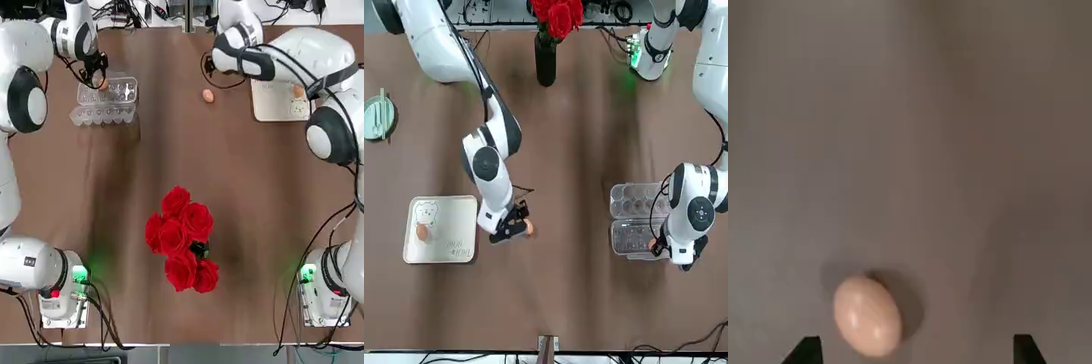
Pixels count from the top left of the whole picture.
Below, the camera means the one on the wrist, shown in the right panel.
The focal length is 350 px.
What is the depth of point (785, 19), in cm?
27.4
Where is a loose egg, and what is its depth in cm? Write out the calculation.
Pixel: (866, 316)
Opposite edges: (839, 282), (896, 350)
Span in the image = sqrt((896 - 839)^2 + (350 - 282)^2) = 89 px
True span ≈ 6.2 cm
Depth = focal length * true span / span in the image = 350 * 6.2 / 89 = 24.4 cm
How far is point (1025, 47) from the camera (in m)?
0.271
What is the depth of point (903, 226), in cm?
26.6
